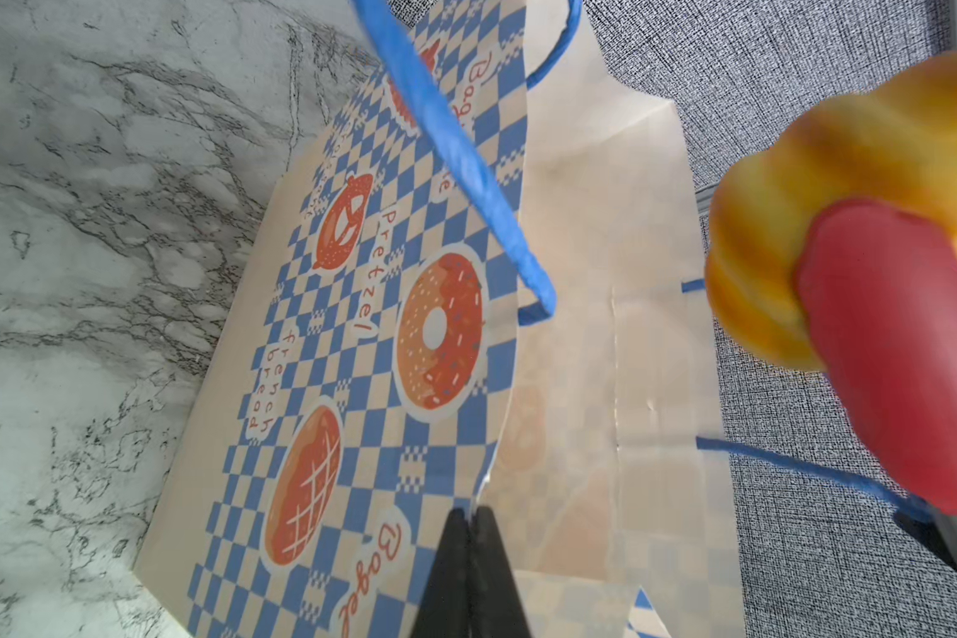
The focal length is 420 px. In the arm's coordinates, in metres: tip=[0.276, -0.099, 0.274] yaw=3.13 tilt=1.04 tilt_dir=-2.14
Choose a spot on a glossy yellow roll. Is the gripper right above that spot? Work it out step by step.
Glossy yellow roll: at (940, 144)
Going straight down, the gripper lands at: (194, 476)
Offset right in the image ≈ 0.049 m
Offset up in the image ≈ 0.069 m
Image right, in the arm's axes = (cos(yaw), sin(yaw)) = (cos(3.13), sin(3.13)) = (-1.000, 0.012)
Image up, in the arm's axes = (-sin(yaw), cos(yaw)) = (-0.012, -1.000)
Move = offset right × image right + offset up × image up = 0.049 × (-1.000, 0.012) + 0.069 × (-0.012, -1.000) = (-0.050, -0.068) m
New position = tip + move = (0.276, -0.099) + (-0.050, -0.068) = (0.226, -0.167) m
Length of the move = √((-0.050)² + (-0.068)²) = 0.084 m
Lined up (within 0.02 m)? 0.084 ≥ 0.02, so no
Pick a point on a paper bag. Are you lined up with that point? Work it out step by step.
Paper bag: at (373, 362)
Going straight down, the gripper lands at: (194, 476)
Offset right in the image ≈ -0.001 m
Offset up in the image ≈ 0.039 m
Image right, in the arm's axes = (cos(yaw), sin(yaw)) = (cos(3.13), sin(3.13)) = (-1.000, 0.012)
Image up, in the arm's axes = (-sin(yaw), cos(yaw)) = (-0.012, -1.000)
Move = offset right × image right + offset up × image up = -0.001 × (-1.000, 0.012) + 0.039 × (-0.012, -1.000) = (0.001, -0.039) m
New position = tip + move = (0.276, -0.099) + (0.001, -0.039) = (0.277, -0.138) m
Length of the move = √(0.001² + (-0.039)²) = 0.039 m
Lined up (within 0.02 m)? 0.039 ≥ 0.02, so no
